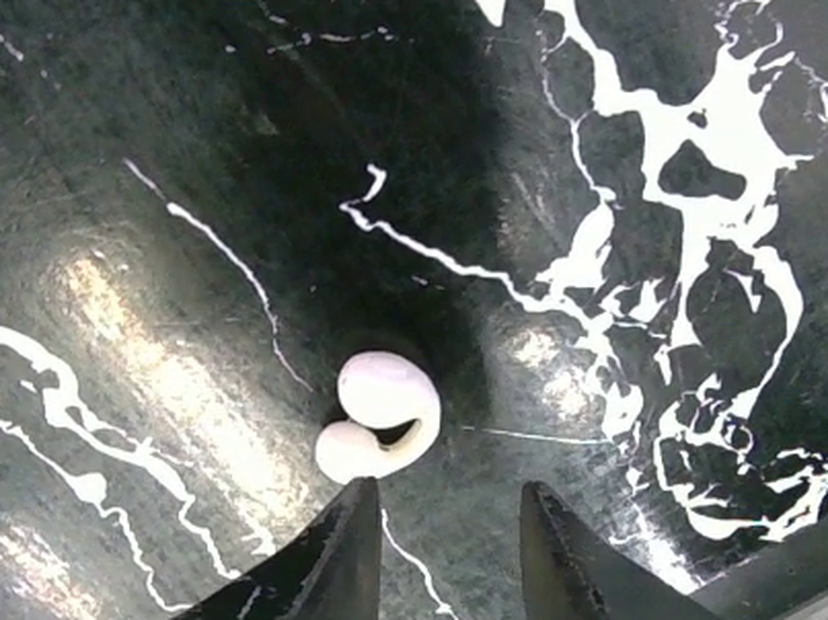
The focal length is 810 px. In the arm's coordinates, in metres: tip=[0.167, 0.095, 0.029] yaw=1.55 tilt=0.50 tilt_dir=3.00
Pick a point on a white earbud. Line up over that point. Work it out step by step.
White earbud: pixel (387, 393)
Where the gripper would land: (440, 445)
Gap right in the image: about -0.011 m
Gap up in the image: about 0.015 m
Image right, in the arm's axes = (cos(yaw), sin(yaw)) = (cos(1.55), sin(1.55)) = (0.021, 1.000)
Image up, in the arm's axes = (-sin(yaw), cos(yaw)) = (-1.000, 0.021)
Move = gap right * image right + gap up * image up = -0.011 * (0.021, 1.000) + 0.015 * (-1.000, 0.021) = (-0.015, -0.011) m
Target = tip + move = (0.167, 0.095) + (-0.015, -0.011) = (0.152, 0.084) m
Length of the move = sqrt((-0.015)^2 + (-0.011)^2) = 0.019 m
Lined up before the move (within 0.02 m)? 0.019 < 0.02, so yes
